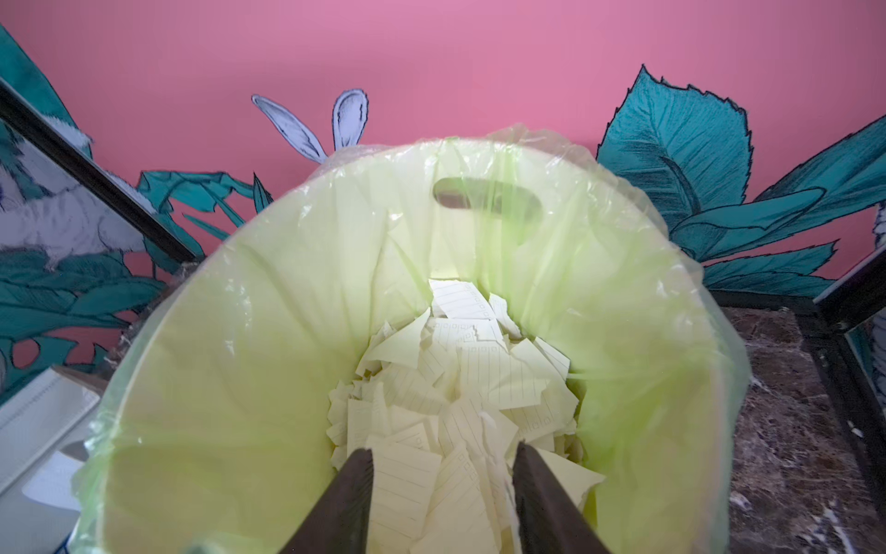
[request] How far does the hand have to reach forward to get level with the takeout receipts at (460, 383)?
[A] 19.7 inches [B] 6.3 inches [C] 9.2 inches [D] 13.4 inches
[reply] B
[request] How far does the hand have to reach forward to get level with the yellow-green bag at (287, 297)?
[A] 5.8 inches [B] 3.7 inches
[reply] A
[request] Does the hand's line of travel pass the takeout receipts at (460, 383) at a distance of 2 inches or less?
[A] Yes [B] No
[reply] B
[request] From the wrist camera view, is the yellow-green bag at (287, 297) on the gripper's left side?
[A] No [B] Yes
[reply] B
